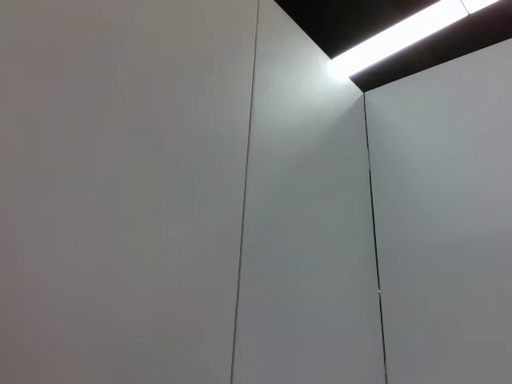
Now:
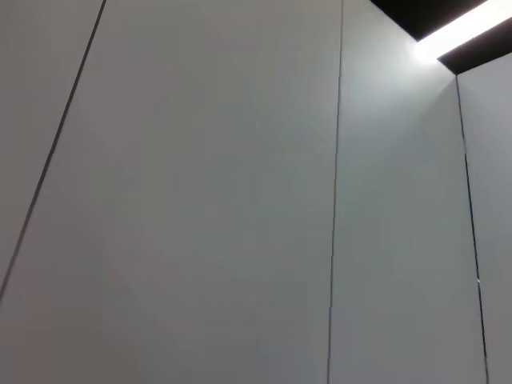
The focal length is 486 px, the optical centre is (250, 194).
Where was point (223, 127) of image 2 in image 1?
[127, 128]
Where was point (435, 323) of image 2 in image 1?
[338, 332]
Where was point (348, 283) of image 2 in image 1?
[255, 294]
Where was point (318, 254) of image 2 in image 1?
[225, 264]
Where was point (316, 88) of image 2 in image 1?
[228, 94]
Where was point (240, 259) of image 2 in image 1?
[140, 270]
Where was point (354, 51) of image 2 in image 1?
[267, 60]
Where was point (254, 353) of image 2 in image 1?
[151, 370]
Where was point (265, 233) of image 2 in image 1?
[169, 241]
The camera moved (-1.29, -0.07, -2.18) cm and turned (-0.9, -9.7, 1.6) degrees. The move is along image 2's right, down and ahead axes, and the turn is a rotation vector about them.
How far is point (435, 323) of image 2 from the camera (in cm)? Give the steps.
Same point in image 1: (338, 332)
Lens distortion: small
Corrected for the turn = (338, 332) rotated by (0.9, 9.7, -1.6) degrees = (430, 326)
Disparity in x = 430 − 435 = -5 px, too small to triangulate
Depth ≈ 76.9 cm
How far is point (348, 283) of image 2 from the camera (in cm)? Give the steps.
Same point in image 1: (255, 294)
Lens distortion: small
Corrected for the turn = (255, 294) rotated by (0.9, 9.7, -1.6) degrees = (341, 286)
Disparity in x = 341 − 348 = -7 px, too small to triangulate
Depth ≈ 65.5 cm
